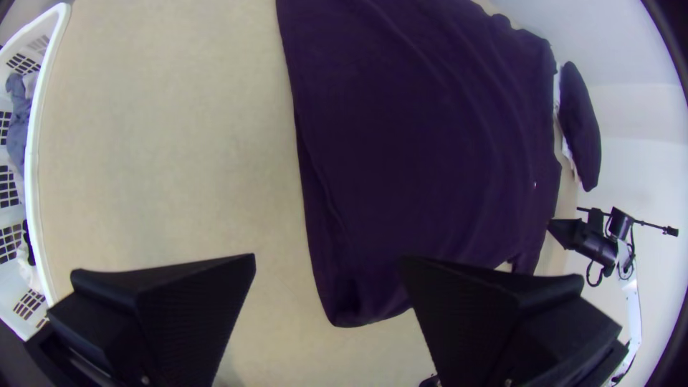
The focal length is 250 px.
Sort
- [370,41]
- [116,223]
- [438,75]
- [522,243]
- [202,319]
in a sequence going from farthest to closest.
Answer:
[522,243] > [438,75] > [370,41] > [116,223] > [202,319]

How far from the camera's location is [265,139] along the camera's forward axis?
217 millimetres

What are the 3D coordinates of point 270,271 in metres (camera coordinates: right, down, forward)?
(-0.056, 0.072, 0.234)

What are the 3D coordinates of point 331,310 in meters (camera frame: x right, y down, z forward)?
(0.005, 0.126, 0.256)

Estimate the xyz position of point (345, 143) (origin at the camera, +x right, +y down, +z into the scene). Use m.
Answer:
(0.018, -0.052, 0.234)

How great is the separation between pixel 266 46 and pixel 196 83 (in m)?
0.076

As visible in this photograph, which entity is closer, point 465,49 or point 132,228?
point 132,228

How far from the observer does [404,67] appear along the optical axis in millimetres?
242

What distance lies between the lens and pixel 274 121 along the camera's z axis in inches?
8.53

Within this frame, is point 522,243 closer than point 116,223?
No

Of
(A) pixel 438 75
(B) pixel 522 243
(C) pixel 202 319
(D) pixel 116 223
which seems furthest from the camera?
(B) pixel 522 243

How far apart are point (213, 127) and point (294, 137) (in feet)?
0.248

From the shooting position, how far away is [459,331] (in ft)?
0.199

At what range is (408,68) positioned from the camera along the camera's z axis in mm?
244

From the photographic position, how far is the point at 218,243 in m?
0.216

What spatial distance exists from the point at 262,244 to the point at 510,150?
38.4cm

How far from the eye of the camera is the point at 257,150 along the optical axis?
21.6 centimetres

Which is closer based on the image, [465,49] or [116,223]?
[116,223]

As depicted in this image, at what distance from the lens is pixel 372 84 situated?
232 millimetres

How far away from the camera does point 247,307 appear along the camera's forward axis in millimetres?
231

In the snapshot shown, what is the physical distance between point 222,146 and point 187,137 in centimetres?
3.6

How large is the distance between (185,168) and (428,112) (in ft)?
0.856
